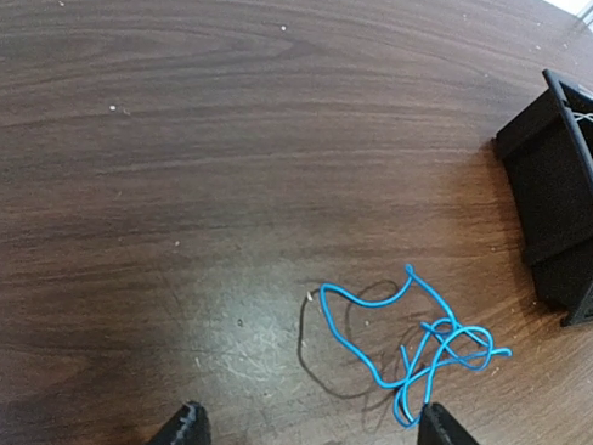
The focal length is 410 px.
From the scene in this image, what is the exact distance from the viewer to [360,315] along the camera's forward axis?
0.211 meters

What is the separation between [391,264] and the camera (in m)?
0.230

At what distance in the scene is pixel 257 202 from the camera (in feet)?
0.719

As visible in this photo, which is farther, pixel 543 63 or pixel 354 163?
pixel 543 63

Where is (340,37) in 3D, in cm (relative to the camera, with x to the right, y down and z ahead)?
(3.5, -14.8, 30.2)

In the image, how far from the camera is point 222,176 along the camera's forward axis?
0.219m

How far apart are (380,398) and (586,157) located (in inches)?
7.85

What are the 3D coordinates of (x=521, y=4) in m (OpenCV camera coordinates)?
(0.345, -0.335, 0.500)

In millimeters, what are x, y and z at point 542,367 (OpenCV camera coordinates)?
(170, 102, 236)

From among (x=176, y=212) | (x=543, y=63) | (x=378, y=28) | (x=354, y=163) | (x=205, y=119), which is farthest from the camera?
(x=543, y=63)

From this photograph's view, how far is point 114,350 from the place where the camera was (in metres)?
0.166

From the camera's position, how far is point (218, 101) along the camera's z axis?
238mm

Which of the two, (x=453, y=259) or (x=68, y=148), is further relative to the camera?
(x=453, y=259)

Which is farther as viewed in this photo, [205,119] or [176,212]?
[205,119]

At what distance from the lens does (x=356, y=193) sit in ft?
0.797

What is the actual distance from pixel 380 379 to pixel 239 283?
88mm

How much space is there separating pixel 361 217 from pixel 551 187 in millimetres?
146

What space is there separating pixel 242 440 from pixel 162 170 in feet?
0.461

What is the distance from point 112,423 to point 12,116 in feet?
0.567

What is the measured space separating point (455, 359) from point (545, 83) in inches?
14.47

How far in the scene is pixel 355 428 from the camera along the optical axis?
0.606 ft

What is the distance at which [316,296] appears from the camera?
208 mm

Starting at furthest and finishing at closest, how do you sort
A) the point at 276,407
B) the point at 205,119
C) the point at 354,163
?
the point at 354,163
the point at 205,119
the point at 276,407
